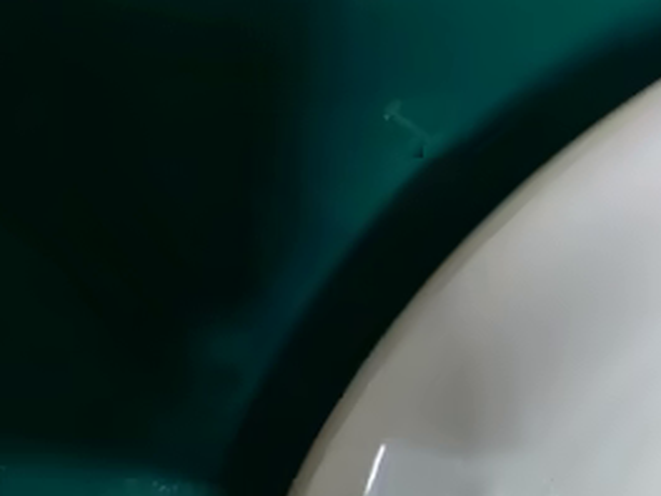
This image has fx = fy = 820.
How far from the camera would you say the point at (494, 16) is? 3.9 in
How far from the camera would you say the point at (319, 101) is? 3.9 in
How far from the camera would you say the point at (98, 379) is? 4.0 in
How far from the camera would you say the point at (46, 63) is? 3.5 in
